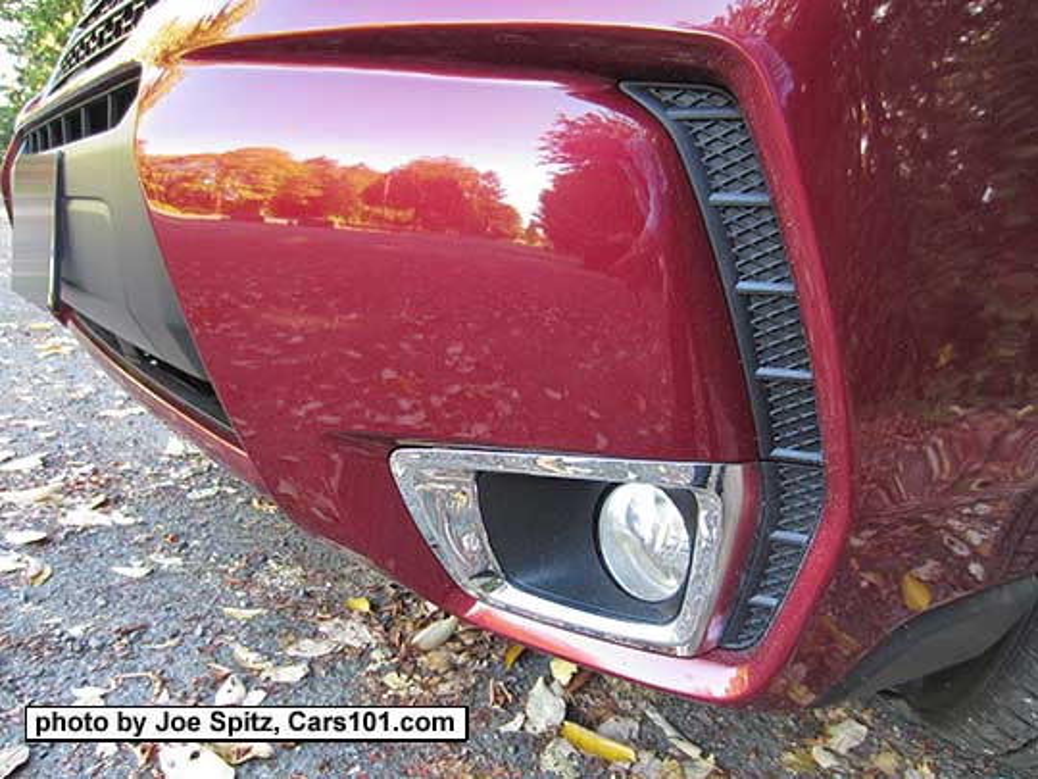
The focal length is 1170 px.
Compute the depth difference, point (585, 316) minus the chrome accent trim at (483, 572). -14.5 centimetres
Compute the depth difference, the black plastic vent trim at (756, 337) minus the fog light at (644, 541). -11.9 centimetres
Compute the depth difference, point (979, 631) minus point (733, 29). 12.9 centimetres
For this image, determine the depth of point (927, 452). 70.9 centimetres
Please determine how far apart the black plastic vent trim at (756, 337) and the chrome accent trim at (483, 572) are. 28.0 centimetres
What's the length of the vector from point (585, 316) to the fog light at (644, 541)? 19.6 centimetres
